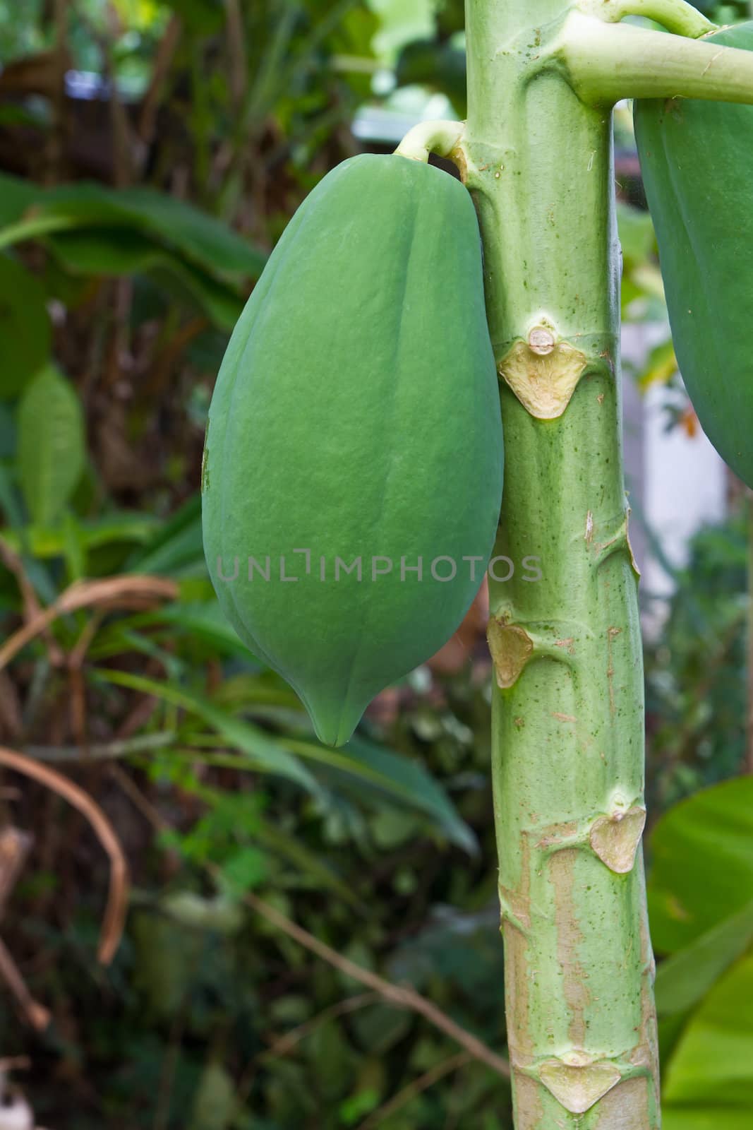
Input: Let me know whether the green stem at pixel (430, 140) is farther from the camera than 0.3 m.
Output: Yes.
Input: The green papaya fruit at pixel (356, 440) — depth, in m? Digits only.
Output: 0.602
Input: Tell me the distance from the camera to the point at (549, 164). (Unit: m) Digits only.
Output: 0.619
